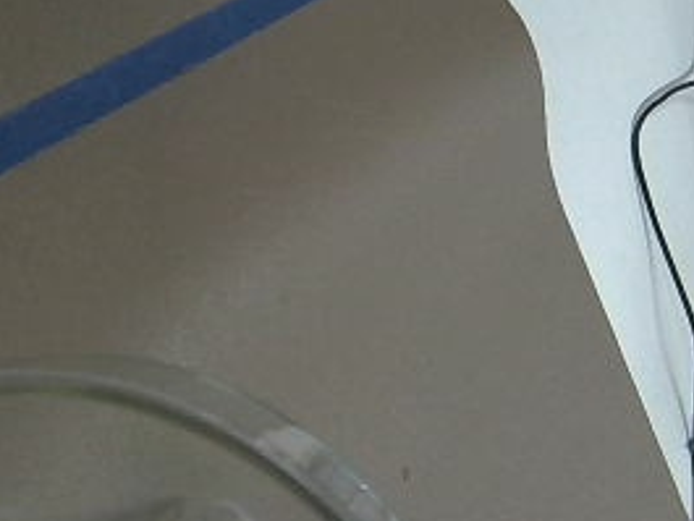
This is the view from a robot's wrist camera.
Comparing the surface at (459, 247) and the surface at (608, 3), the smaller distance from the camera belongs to the surface at (459, 247).
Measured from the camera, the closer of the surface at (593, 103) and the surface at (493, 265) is the surface at (493, 265).
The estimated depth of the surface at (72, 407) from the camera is 23.0 centimetres.
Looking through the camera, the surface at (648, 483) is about 40.3 centimetres away.
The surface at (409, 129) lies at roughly 33.4 centimetres from the camera.
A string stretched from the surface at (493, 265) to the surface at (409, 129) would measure 4.9 centimetres.
